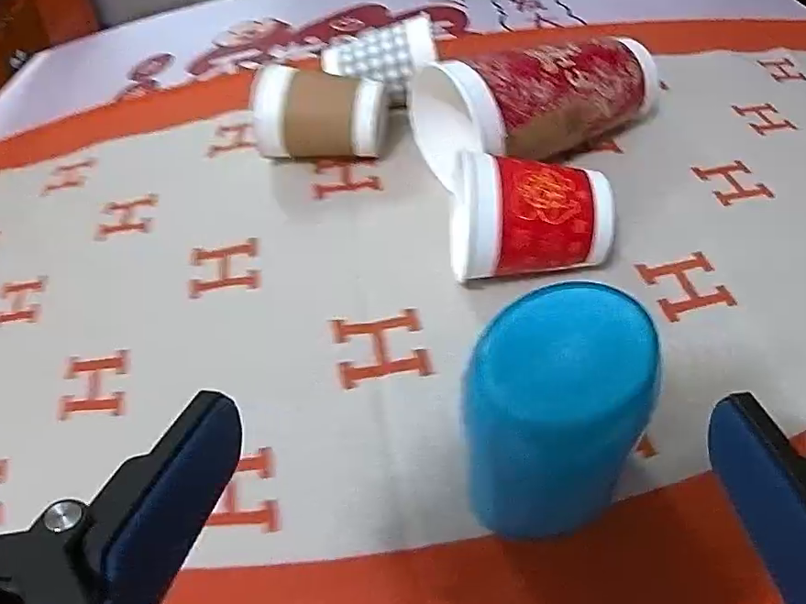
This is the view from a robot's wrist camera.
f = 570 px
If this photo were flipped left-to-right, on which side would the H-patterned cloth near (123, 313) appear, right or left? right
To tow the blue plastic cup further from the centre of the photo, which side of it should the rope be tied to, right or left? right
